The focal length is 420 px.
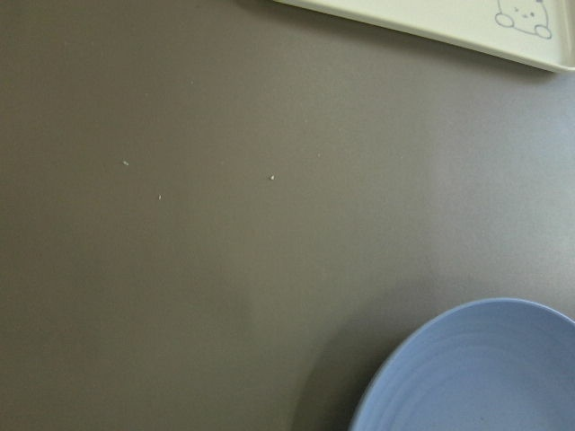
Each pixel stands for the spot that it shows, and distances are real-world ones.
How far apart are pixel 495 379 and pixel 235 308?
0.571 ft

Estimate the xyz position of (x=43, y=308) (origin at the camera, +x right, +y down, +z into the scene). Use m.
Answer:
(-0.120, 0.044, 0.204)

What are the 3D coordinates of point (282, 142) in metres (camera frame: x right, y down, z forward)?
(-0.003, -0.047, 0.261)

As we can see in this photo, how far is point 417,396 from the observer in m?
0.245

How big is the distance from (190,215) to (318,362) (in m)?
0.111

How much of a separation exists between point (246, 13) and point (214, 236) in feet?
0.485

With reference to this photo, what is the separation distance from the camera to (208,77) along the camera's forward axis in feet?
0.834

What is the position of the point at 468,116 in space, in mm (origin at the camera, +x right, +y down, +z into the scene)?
(135, -76, 311)

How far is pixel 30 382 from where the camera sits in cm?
19.7

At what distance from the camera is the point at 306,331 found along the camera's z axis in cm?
24.1

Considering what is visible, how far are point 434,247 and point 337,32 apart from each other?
161mm

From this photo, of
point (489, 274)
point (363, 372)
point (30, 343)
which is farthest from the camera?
point (489, 274)

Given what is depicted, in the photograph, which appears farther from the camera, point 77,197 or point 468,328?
point 468,328

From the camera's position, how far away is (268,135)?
25.9 cm

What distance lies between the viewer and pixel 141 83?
0.790ft

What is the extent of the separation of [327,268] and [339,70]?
13.5 centimetres

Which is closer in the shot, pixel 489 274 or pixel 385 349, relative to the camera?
pixel 385 349

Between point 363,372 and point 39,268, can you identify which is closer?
point 39,268

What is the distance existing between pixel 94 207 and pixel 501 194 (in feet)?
0.894

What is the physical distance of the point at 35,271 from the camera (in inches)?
8.11

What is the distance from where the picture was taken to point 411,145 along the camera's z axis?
0.290 metres

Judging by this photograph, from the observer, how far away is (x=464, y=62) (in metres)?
0.320

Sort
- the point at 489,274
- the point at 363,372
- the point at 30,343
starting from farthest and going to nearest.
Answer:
the point at 489,274, the point at 363,372, the point at 30,343
